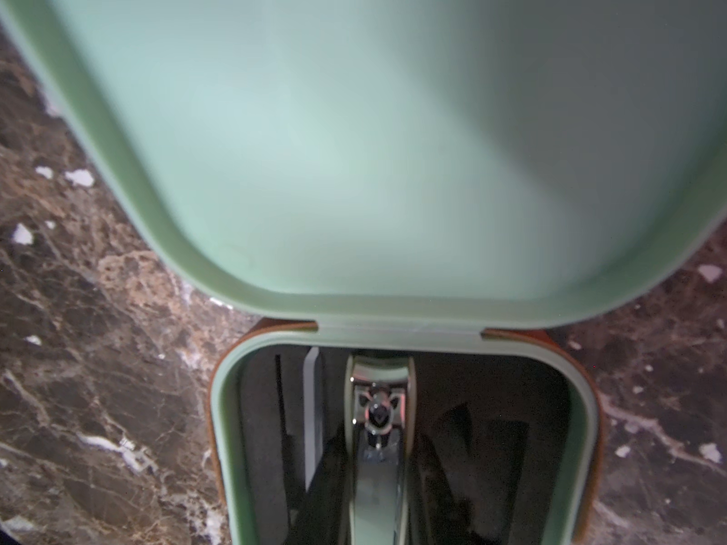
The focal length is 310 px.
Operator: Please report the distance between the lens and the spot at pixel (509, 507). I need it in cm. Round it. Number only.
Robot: 11
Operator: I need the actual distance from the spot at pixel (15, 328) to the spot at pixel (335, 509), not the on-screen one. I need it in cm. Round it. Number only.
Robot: 13
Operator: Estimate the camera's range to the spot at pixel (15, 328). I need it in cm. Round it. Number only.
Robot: 11
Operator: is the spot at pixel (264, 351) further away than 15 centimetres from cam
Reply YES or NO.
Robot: NO.
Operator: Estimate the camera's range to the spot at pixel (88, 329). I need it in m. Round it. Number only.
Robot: 0.11
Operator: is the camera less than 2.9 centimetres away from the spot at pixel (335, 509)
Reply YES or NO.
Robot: NO.
